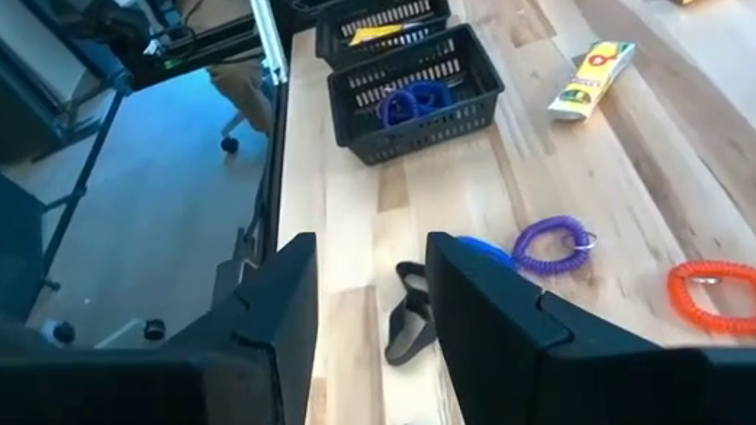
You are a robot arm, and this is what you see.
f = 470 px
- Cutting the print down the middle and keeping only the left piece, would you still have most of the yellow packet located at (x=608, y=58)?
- no
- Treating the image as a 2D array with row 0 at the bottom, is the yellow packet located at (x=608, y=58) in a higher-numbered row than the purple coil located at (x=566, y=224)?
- yes
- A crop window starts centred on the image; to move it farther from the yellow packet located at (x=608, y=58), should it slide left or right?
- left
